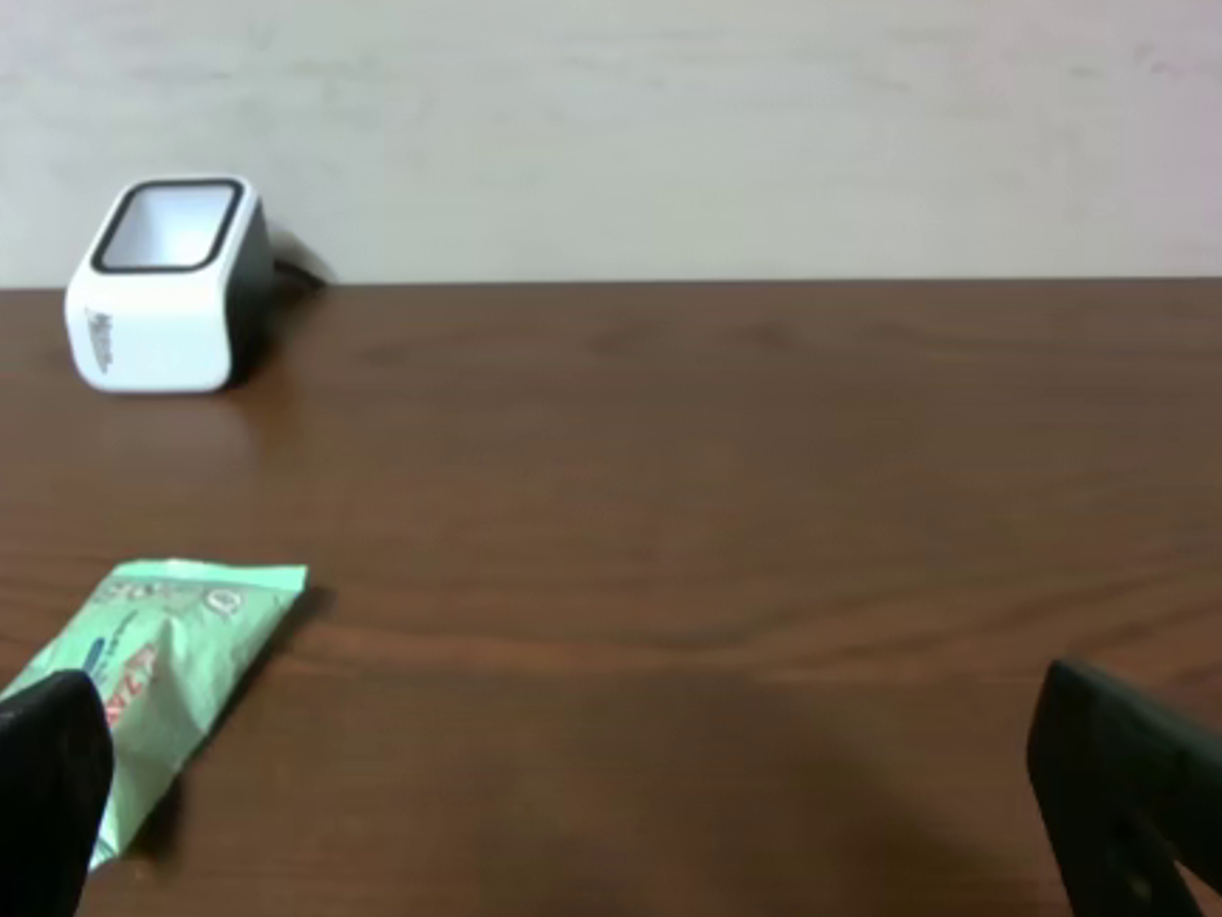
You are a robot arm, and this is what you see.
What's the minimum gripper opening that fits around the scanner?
4.4 inches

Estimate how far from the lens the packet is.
11.2 inches

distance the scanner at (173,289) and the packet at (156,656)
9.2 inches

